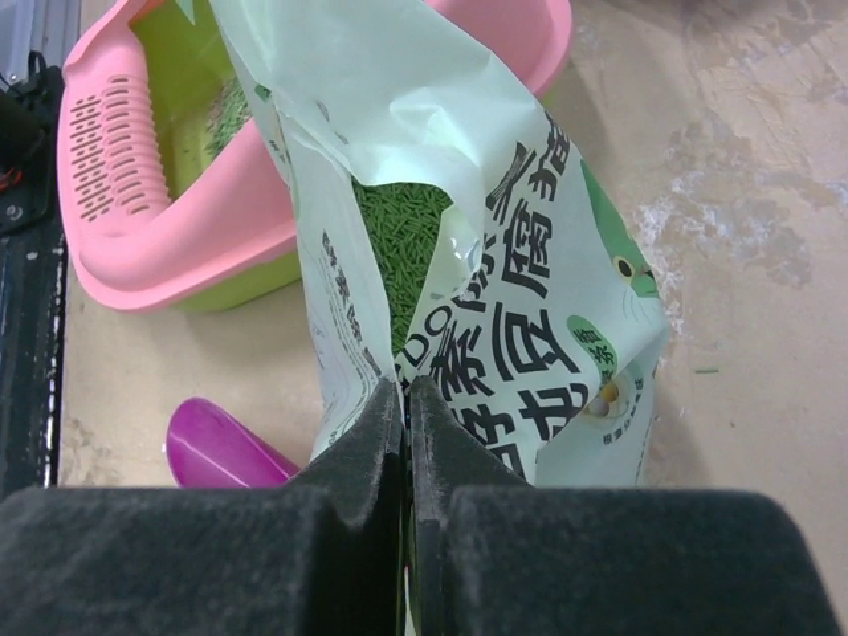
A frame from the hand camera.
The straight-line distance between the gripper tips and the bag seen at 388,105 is 0.073 m.
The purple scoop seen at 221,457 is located 0.235 m from the end effector's fingertips.
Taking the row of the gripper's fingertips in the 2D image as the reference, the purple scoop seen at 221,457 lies below it.
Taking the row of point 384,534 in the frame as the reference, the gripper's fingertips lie above it.
